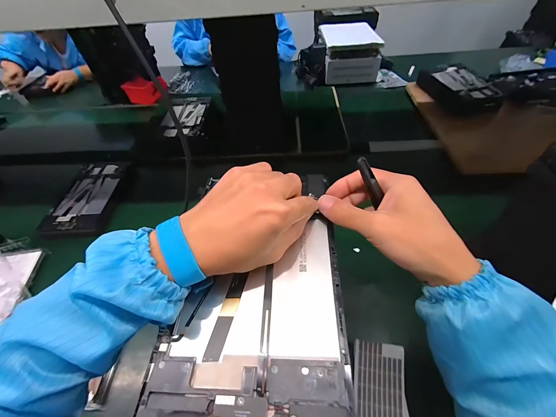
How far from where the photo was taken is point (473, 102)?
0.77m

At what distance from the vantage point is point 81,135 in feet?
4.22

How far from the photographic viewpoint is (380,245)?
201 millimetres

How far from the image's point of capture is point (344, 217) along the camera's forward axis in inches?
8.84

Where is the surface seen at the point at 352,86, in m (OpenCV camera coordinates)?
(0.306, -0.500, 1.005)

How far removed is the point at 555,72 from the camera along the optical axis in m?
0.87

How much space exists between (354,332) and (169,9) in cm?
56.6

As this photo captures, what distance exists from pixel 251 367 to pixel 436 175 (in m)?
0.68

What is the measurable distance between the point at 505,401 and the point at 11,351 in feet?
1.14

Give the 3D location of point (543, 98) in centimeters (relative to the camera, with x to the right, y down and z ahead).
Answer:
(85.8, -35.4, 79.2)

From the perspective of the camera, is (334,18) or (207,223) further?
(334,18)

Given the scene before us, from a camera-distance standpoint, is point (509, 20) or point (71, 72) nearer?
point (71, 72)

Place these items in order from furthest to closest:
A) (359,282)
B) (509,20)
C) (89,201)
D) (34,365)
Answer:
(509,20) → (89,201) → (359,282) → (34,365)

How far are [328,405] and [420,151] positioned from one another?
0.71 meters

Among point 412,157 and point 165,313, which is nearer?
point 165,313

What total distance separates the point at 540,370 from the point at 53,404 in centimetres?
35.3

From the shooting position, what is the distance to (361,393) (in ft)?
1.19

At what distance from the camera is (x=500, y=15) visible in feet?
4.82

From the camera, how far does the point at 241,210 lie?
182 millimetres

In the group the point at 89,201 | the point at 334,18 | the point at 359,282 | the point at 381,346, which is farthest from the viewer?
the point at 334,18

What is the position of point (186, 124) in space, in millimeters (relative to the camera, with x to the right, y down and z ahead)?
(-300, -275, 804)

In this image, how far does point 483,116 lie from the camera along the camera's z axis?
31.41 inches

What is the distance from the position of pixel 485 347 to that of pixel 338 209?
0.469 ft
